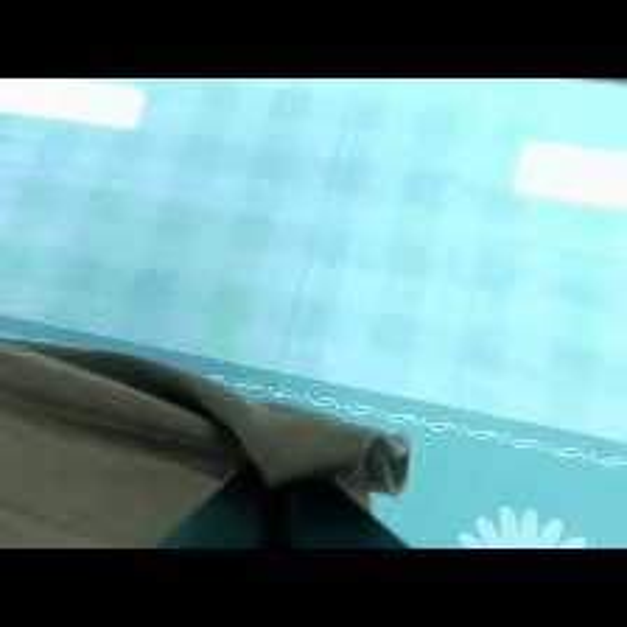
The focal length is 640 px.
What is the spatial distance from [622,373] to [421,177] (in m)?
0.264

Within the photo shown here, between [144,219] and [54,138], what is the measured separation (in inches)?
5.84

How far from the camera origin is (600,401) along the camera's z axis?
562 millimetres

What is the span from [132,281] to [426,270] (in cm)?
28.9

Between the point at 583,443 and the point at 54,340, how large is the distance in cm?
49.5

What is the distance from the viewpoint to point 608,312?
1.925 ft

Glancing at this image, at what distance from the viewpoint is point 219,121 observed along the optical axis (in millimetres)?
691

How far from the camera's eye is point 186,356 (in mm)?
612

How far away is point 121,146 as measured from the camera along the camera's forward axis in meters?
0.691

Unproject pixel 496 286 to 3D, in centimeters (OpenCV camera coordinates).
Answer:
(21.2, -5.8, 60.5)

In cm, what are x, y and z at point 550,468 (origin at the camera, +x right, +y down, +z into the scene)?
(23.7, 10.3, 54.7)

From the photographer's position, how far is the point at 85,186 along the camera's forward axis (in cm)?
67.9

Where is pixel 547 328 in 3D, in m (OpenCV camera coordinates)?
(0.251, -0.018, 0.587)

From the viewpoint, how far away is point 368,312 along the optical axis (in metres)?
0.609

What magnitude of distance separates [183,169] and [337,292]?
8.43 inches

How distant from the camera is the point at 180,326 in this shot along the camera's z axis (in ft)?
2.041

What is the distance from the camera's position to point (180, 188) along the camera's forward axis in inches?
26.33

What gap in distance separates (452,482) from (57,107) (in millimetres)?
572
